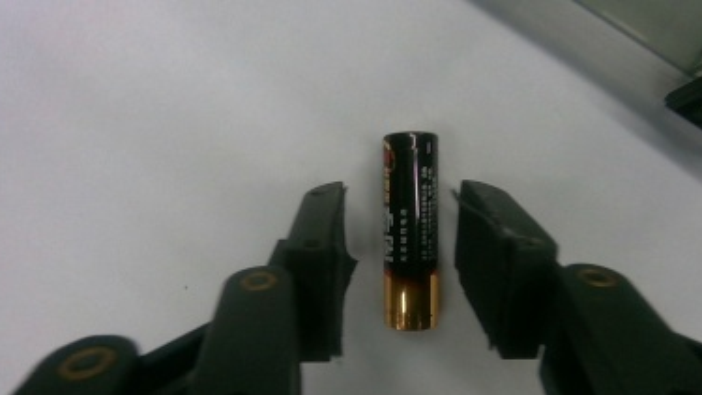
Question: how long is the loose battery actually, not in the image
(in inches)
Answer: 1.9 inches.

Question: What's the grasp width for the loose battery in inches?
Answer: 0.5 inches.

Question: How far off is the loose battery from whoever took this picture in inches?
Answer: 3.9 inches.

